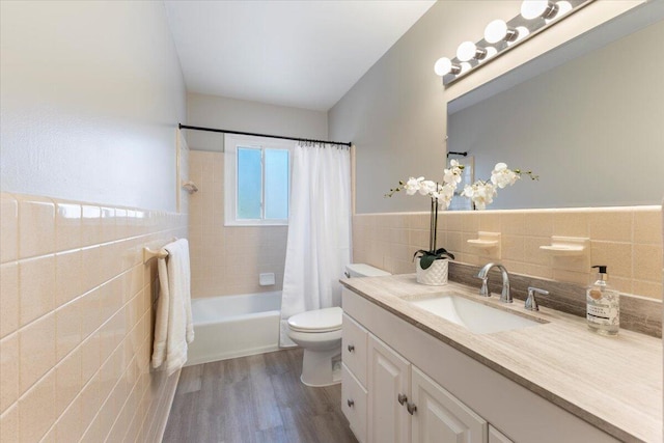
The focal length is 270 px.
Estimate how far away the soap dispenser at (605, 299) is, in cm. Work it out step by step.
Edge pixels: (602, 265), (602, 333)
Physical size: about 19.3 cm
Apparent size = 333 - 265 = 68 px
Distance from the camera = focal length * physical size / apparent size = 270 * 19.3 / 68 = 76.6 cm
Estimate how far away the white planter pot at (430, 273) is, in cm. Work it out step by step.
Edge pixels: (415, 271), (448, 271)
Physical size: about 16.1 cm
Apparent size = 448 - 415 = 33 px
Distance from the camera = focal length * physical size / apparent size = 270 * 16.1 / 33 = 131.7 cm
